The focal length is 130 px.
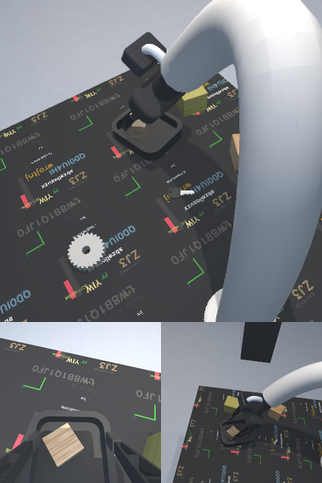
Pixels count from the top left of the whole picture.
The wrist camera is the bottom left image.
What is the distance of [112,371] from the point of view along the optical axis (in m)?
0.224

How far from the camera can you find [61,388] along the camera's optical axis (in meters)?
0.201

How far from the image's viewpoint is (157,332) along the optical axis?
1.538m

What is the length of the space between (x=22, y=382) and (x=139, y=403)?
0.182 meters

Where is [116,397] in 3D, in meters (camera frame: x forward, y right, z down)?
(0.202, 0.053, -0.007)

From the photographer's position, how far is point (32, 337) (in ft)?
4.473

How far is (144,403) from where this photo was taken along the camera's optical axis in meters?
0.201

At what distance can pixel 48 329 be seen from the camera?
4.731 feet

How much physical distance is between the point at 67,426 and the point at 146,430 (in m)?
0.111

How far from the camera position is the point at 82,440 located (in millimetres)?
165

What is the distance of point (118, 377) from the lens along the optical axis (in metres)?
0.219

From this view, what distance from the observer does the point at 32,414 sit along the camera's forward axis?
17.8 cm

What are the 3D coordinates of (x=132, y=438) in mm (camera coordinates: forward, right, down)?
(176, 67, 47)

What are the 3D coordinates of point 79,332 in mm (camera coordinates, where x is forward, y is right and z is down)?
(1447, -19, -777)

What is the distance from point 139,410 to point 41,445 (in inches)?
5.67
